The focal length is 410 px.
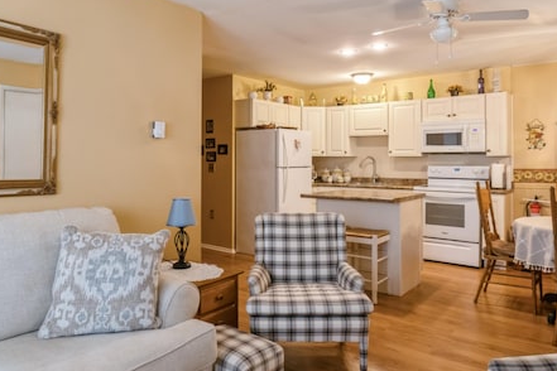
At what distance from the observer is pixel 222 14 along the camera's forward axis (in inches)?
132

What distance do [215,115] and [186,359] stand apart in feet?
14.4

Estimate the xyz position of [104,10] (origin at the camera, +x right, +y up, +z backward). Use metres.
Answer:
(-1.17, 1.17, -2.64)

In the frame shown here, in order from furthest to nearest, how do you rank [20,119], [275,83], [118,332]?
[275,83], [20,119], [118,332]

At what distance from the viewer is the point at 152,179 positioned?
302 cm

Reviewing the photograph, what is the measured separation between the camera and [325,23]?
3.57m

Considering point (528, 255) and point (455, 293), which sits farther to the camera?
point (455, 293)

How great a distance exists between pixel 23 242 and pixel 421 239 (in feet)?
12.0

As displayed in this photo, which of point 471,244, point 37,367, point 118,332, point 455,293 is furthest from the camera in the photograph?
point 471,244

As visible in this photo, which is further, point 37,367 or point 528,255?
point 528,255

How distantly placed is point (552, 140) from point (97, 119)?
5127 mm

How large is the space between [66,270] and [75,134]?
98 cm

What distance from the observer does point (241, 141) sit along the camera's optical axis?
18.8 feet

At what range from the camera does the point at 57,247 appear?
2101mm

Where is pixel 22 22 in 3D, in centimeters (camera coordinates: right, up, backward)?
(-147, 94, -226)

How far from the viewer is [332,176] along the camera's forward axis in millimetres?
6691

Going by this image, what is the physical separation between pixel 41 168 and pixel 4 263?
2.19 ft

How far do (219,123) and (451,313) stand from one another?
148 inches

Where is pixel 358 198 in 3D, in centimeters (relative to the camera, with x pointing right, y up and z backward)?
(78, -12, -412)

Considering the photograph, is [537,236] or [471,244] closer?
[537,236]

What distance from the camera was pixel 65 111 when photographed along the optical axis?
248 cm

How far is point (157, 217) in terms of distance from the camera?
3070mm

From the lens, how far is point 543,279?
15.7 feet
